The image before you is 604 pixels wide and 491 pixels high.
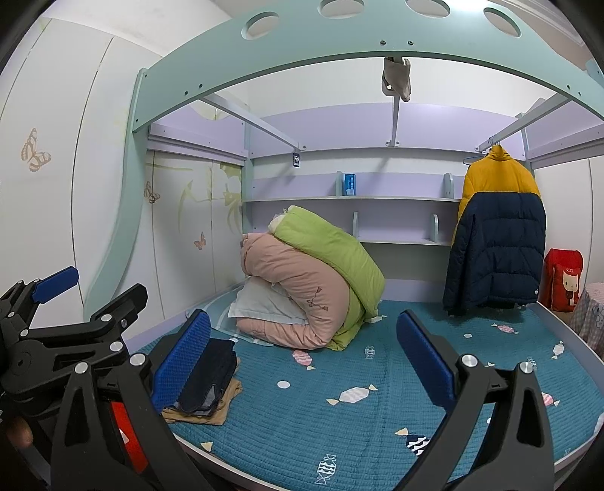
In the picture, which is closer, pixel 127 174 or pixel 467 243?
pixel 127 174

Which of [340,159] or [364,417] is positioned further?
[340,159]

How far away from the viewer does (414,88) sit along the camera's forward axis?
104.4cm

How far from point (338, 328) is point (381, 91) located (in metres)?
1.330

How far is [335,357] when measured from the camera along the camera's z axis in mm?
825

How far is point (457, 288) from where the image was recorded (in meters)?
0.894

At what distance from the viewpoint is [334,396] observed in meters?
0.615

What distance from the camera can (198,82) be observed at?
504 millimetres

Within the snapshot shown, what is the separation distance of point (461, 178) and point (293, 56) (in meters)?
1.077

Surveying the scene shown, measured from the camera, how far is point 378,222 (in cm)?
125.1

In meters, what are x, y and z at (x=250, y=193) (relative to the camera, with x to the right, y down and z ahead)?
(-0.342, -0.357, 1.512)

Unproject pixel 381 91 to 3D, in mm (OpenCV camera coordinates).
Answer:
(478, -932, 1122)

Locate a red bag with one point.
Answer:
(564,280)

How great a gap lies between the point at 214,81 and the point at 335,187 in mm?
948

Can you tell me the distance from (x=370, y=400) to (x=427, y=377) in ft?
2.190

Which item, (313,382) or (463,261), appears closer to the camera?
(313,382)

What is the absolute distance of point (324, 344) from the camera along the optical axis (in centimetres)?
83.0

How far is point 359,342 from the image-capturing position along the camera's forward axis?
3.007 feet
